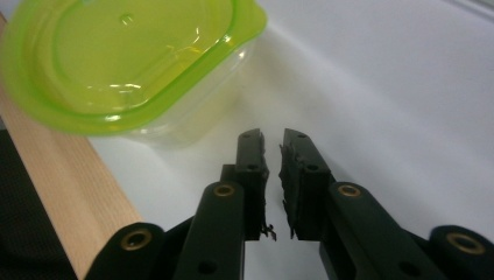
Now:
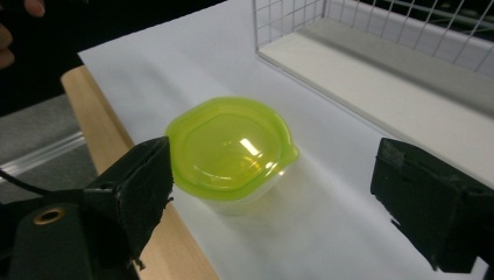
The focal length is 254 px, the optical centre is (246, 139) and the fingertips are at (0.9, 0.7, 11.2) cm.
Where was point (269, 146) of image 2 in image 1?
[210, 10]
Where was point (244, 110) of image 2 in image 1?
out of view
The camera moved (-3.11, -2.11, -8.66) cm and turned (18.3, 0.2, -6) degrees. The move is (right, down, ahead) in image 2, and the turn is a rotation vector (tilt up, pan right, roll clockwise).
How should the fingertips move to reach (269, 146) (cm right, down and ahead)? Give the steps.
Match in image 1: (210, 10)
Lens distortion: small
With the camera's turn undone = (210, 10) rotated by (-18.3, -0.2, 6) degrees = (221, 98)
Disparity in x = 221 - 269 = -48 px
Pixels from centre = 221 - 246 = -25 px
Depth = (focal length * move right - pixels from centre * move ahead) / disparity = (254 * (-3.11) - (-25) * (-8.66)) / (-48) = (-789.94 - 216.5) / (-48) = -1006.44 / (-48) = 21.0 cm
Right of the camera = (x - centre x) * depth / focal length = (269 - 246) * 21.0 / 254 = 1.9 cm
Down from the camera = (y - centre y) * depth / focal length = (146 - 139) * 21.0 / 254 = 0.6 cm
Offset = (right, down, depth) - fingertips = (1.9, 0.6, 21.0) - (0.9, 0.7, 11.2) = (1.0, -0.1, 9.8) cm
Is that point where the fingertips would close? no
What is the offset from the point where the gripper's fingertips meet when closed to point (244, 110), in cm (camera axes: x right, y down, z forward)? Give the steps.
Match in image 1: out of view, so can't triangulate
Depth ~ 23.2 cm
Right of the camera = (x - centre x) * depth / focal length = (244 - 246) * 23.2 / 254 = -0.2 cm
Down from the camera = (y - centre y) * depth / focal length = (110 - 139) * 23.2 / 254 = -2.6 cm
Offset = (right, down, depth) - fingertips = (-0.2, -2.6, 23.2) - (0.9, 0.7, 11.2) = (-1.1, -3.3, 12.0) cm
Is that point where the fingertips would close? no
